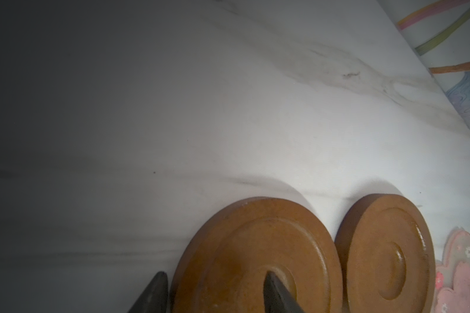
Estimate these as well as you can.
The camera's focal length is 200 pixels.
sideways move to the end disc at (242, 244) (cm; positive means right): 1.5
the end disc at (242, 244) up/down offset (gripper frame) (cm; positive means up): 0.8
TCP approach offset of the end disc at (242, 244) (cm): 1.7
